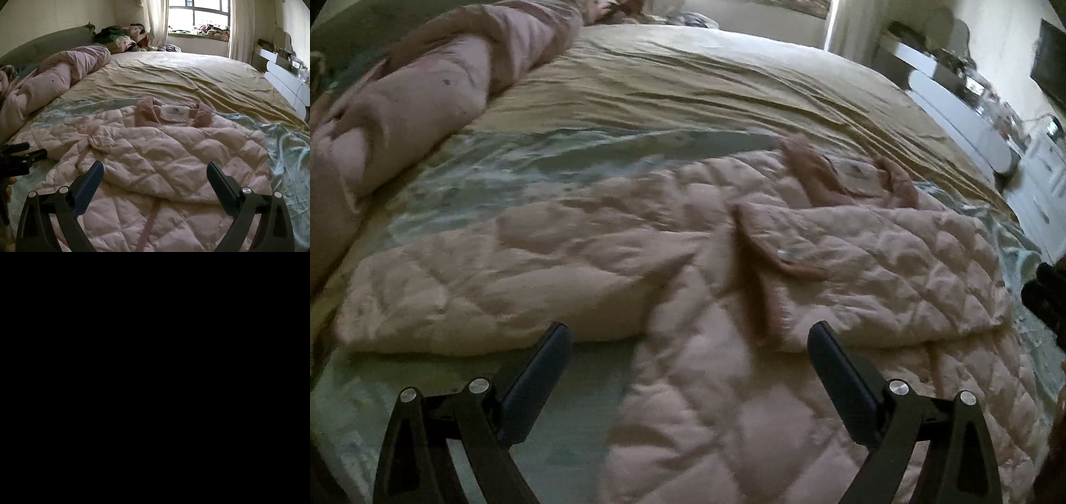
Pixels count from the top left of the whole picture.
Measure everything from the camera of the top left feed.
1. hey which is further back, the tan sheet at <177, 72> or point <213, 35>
Point <213, 35>
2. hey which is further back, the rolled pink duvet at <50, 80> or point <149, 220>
The rolled pink duvet at <50, 80>
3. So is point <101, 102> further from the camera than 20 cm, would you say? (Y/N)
Y
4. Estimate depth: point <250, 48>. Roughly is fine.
163 cm
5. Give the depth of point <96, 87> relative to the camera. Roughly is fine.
68 cm
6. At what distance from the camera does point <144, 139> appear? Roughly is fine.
29 cm
